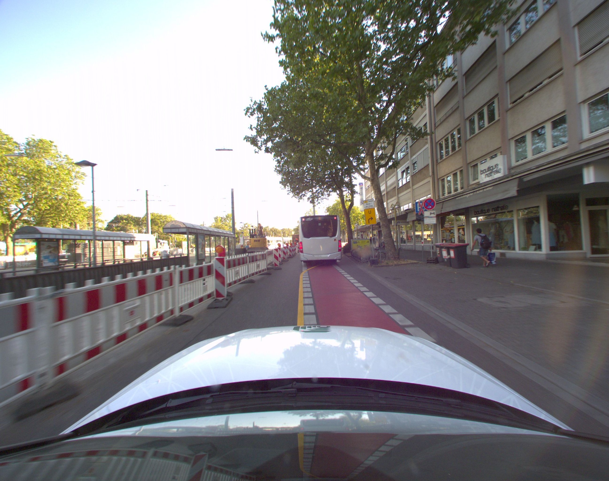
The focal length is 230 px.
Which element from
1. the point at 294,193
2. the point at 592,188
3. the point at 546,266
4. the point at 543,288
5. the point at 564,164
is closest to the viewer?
the point at 543,288

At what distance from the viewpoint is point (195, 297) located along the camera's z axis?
527 cm

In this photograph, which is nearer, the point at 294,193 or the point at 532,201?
the point at 532,201

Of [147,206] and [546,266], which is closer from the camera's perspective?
[546,266]

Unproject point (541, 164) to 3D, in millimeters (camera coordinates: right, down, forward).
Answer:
(7639, -2422, 7491)

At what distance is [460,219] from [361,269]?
11205mm

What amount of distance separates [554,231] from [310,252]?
12995 millimetres

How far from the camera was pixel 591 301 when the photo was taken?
470 centimetres

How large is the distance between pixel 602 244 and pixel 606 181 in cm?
572

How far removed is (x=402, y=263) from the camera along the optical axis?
12.2 metres

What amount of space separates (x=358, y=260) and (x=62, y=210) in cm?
4193

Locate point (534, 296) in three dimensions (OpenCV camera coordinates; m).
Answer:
(5.29, 1.32, 5.35)

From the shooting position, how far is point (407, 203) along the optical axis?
23.8 meters

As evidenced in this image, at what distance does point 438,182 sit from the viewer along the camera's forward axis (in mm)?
17691

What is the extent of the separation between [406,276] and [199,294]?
7.34m

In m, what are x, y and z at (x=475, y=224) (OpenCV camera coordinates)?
(10.41, -0.89, 14.26)

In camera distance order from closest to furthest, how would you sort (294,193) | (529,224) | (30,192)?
(529,224)
(294,193)
(30,192)

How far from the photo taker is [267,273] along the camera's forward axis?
10897mm

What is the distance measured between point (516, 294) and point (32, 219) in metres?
59.7

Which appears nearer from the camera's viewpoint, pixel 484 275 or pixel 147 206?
pixel 484 275

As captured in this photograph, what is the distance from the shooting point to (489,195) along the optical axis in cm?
978

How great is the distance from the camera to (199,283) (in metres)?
5.35

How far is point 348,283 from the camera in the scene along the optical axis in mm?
8044
